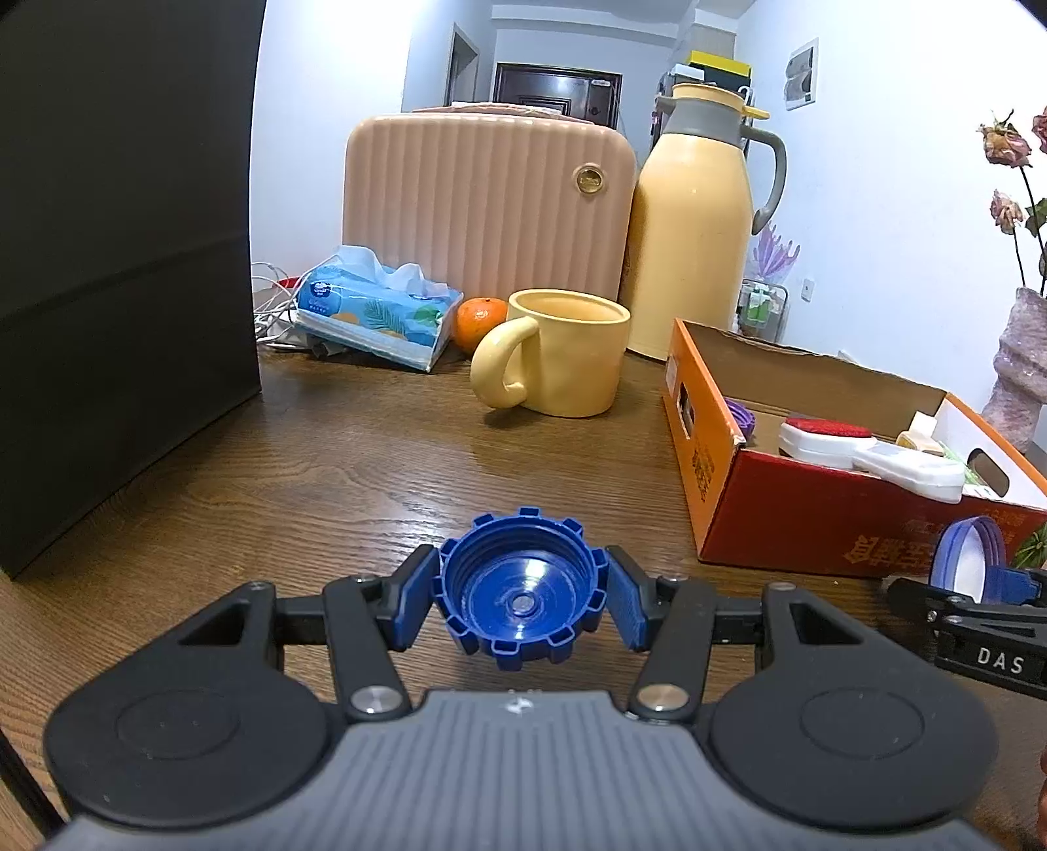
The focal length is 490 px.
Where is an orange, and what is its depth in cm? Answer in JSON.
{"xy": [478, 314], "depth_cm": 43.9}
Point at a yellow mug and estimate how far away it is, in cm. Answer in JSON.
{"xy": [554, 355], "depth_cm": 34.4}
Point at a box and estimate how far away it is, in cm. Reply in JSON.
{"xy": [765, 509], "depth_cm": 21.5}
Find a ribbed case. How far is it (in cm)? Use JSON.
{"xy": [478, 199], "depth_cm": 44.7}
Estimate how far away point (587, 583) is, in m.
0.14
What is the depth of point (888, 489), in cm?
19.6
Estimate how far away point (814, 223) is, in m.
1.61
